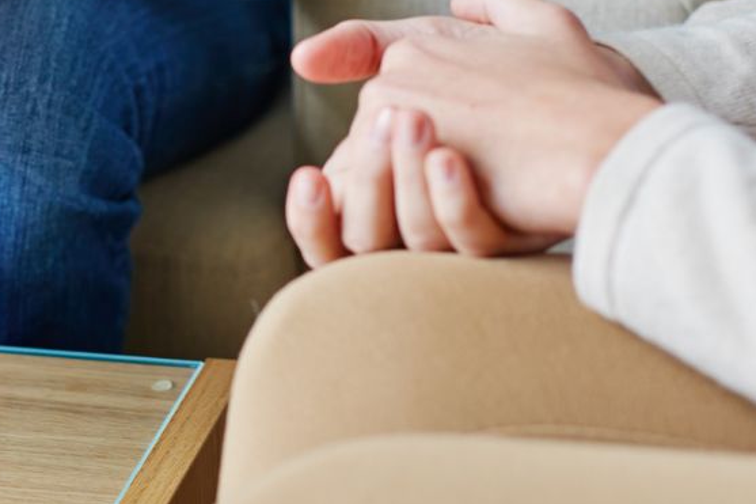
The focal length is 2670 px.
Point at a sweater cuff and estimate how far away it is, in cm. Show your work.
Pixel: (623, 197)
Endpoints: (578, 298), (667, 106)
Apparent span = sqrt((667 - 578)^2 + (298 - 106)^2) = 212 px
Actual span: about 7.9 cm
Distance from the camera = focal length * actual span / apparent span = 2670 * 7.9 / 212 = 99.5 cm
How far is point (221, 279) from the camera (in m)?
1.54
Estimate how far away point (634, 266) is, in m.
0.99
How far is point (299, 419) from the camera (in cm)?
98.8
